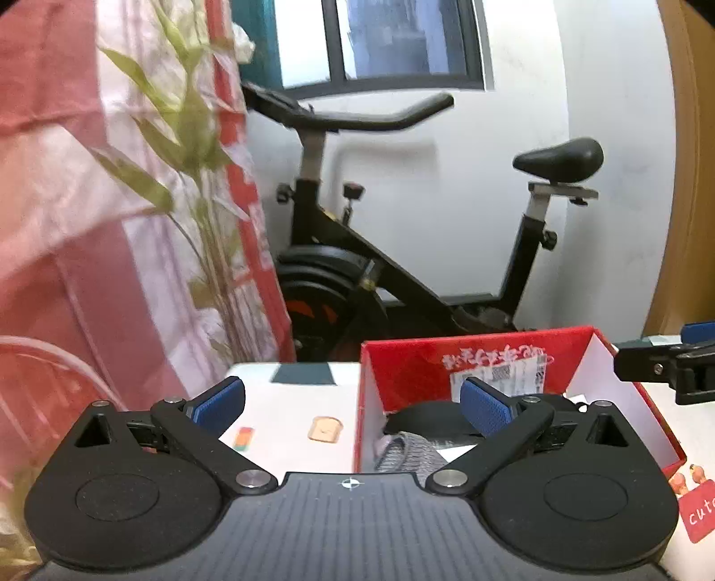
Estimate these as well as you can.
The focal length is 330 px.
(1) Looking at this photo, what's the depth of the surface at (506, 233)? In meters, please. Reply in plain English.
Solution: The z-distance from the camera to the surface at (506, 233) is 1.038 meters.
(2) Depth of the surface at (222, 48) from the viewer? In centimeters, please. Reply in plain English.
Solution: The z-distance from the camera to the surface at (222, 48) is 46.8 centimeters.
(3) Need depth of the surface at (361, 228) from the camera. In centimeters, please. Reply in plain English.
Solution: The range from the camera to the surface at (361, 228) is 111.1 centimeters.
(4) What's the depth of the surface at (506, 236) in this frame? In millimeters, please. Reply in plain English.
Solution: Relative to the camera, the surface at (506, 236) sits at a depth of 1042 millimeters.
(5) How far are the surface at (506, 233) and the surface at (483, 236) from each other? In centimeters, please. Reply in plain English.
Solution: Between the surface at (506, 233) and the surface at (483, 236), the distance is 8.6 centimeters.
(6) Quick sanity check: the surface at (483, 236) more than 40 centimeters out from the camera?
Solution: Yep.
